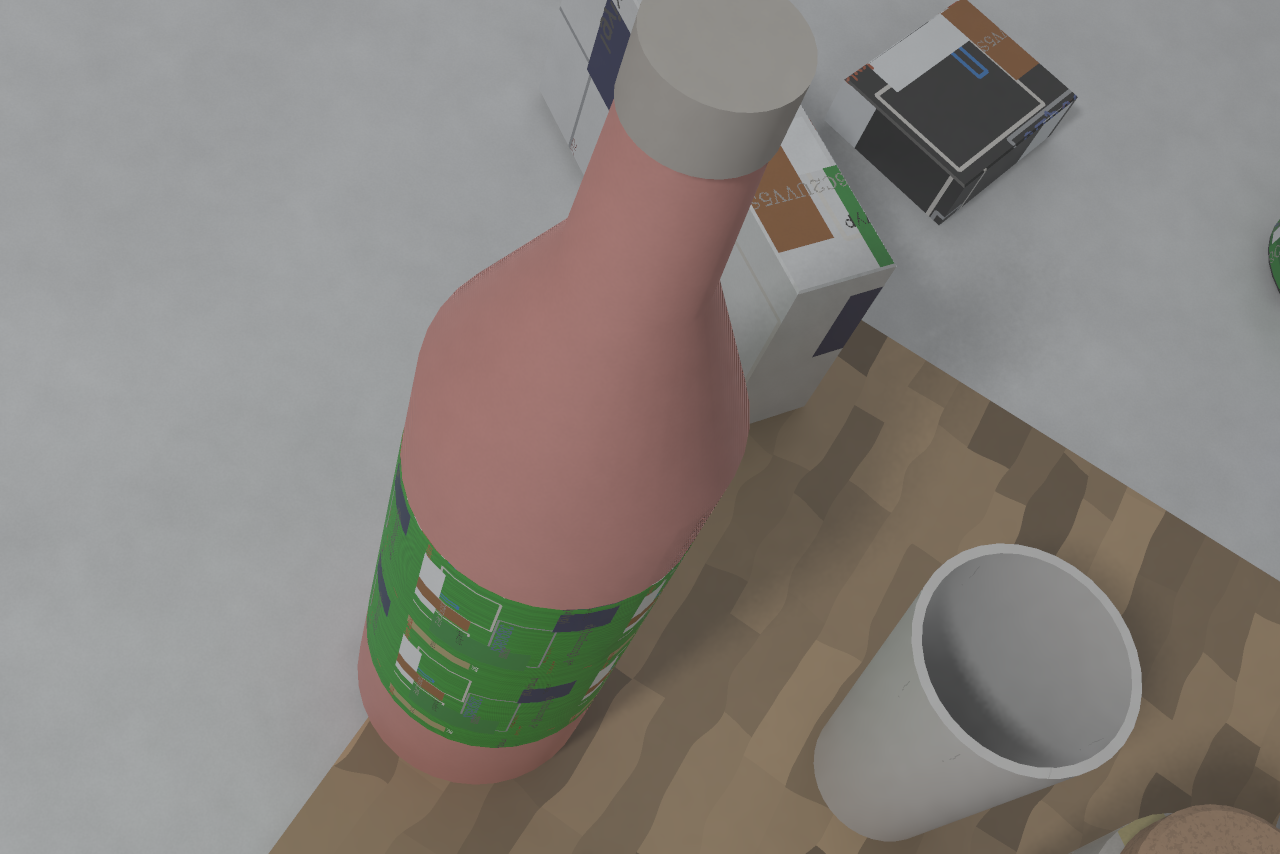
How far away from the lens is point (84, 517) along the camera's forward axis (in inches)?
19.59

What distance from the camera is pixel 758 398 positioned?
0.55 meters

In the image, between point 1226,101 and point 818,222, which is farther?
point 1226,101

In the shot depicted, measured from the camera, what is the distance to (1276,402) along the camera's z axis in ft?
2.09

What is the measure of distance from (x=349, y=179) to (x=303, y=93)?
0.04 metres

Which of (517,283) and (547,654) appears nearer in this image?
(517,283)

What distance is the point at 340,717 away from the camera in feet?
1.59

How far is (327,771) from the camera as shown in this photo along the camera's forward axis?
477 millimetres

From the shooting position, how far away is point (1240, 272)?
2.190 ft

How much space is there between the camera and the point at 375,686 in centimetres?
46.1

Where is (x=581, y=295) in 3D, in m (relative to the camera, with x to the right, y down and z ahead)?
(-0.011, -0.025, 0.289)

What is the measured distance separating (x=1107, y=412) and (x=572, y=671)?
0.30 meters

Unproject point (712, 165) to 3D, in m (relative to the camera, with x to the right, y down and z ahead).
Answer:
(0.012, -0.042, 0.248)

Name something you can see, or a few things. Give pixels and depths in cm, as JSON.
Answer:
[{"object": "bottle", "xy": [579, 409], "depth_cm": 30.3}]

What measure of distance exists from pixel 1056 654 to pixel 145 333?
0.32 m

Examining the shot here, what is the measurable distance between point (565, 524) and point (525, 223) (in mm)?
292

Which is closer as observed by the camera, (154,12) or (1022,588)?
(1022,588)

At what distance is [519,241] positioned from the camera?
58.8 centimetres
